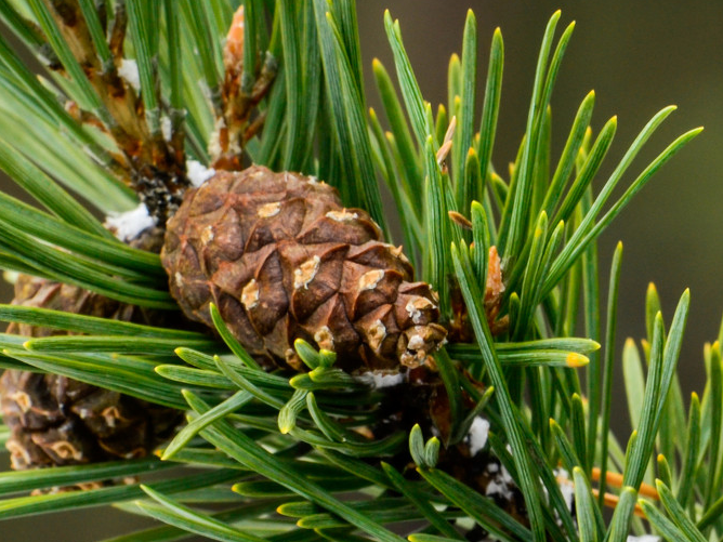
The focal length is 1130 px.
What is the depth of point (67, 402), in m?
0.162
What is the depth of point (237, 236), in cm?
15.2
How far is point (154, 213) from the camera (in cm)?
17.5
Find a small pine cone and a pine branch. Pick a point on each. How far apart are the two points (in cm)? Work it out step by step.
Small pine cone: at (298, 272), depth ≈ 14.8 cm
Pine branch: at (438, 440), depth ≈ 15.9 cm
Difference across the image ≈ 3.0 cm
Depth difference = 15.9 - 14.8 = 1.1 cm
Distance = √(difference across the image² + depth difference²) = √(3.0² + 1.1²) = 3.2 cm
